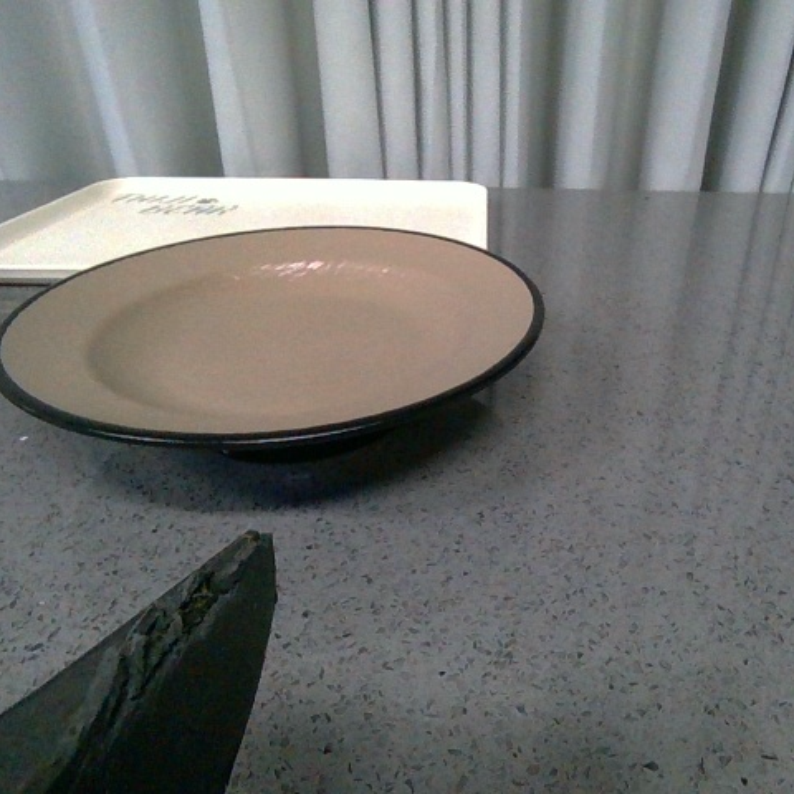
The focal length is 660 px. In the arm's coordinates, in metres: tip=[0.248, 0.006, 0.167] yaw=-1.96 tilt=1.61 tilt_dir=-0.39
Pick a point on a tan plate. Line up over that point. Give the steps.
Tan plate: at (268, 338)
Going straight down, the gripper lands: below the image
Error right in the image ≈ -0.109 m
Error up in the image ≈ 0.219 m
Image right, in the arm's axes = (cos(yaw), sin(yaw)) = (cos(-1.96), sin(-1.96)) = (-0.379, -0.925)
Image up, in the arm's axes = (-sin(yaw), cos(yaw)) = (0.925, -0.379)
Move = error right × image right + error up × image up = -0.109 × (-0.379, -0.925) + 0.219 × (0.925, -0.379) = (0.244, 0.018) m
New position = tip + move = (0.248, 0.006) + (0.244, 0.018) = (0.492, 0.024) m
Length of the move = √(0.244² + 0.018²) = 0.245 m
Lined up to begin with (within 0.02 m)? 0.245 ≥ 0.02, so no
